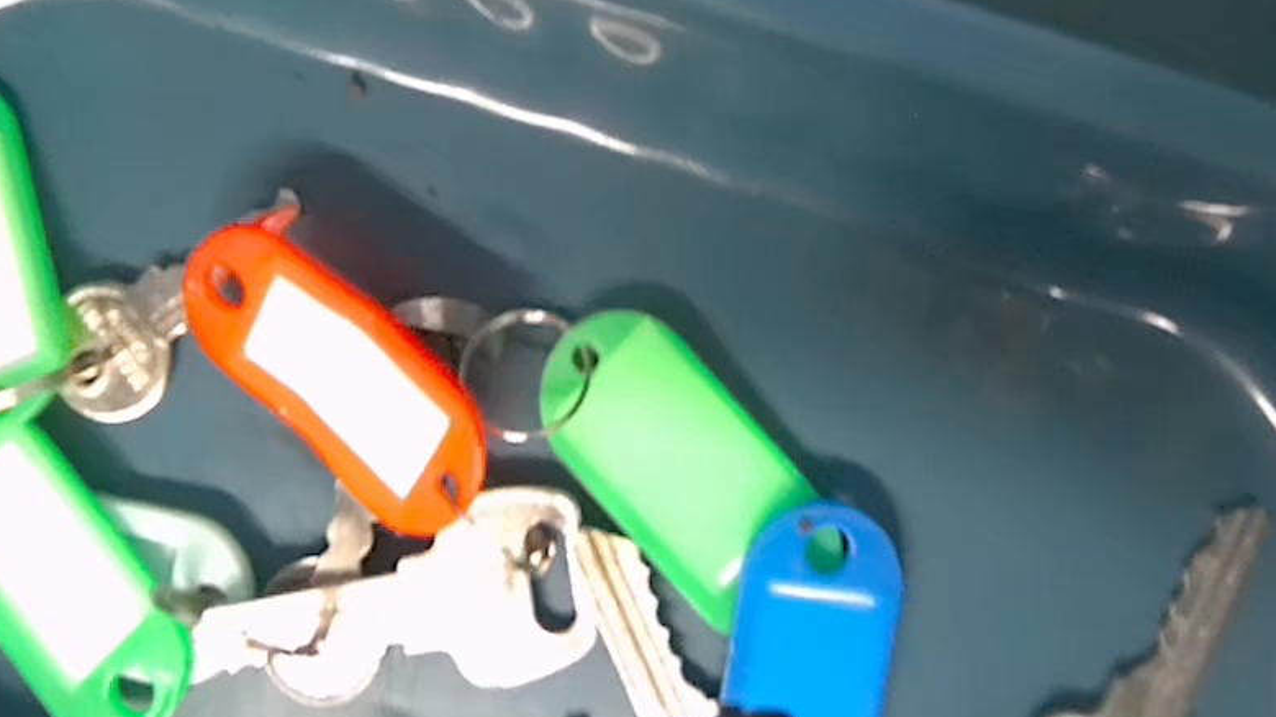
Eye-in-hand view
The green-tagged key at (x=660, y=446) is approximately 0.02 m in width.
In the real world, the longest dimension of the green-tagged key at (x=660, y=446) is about 0.04 m.
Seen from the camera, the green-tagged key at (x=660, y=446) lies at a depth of 0.15 m.
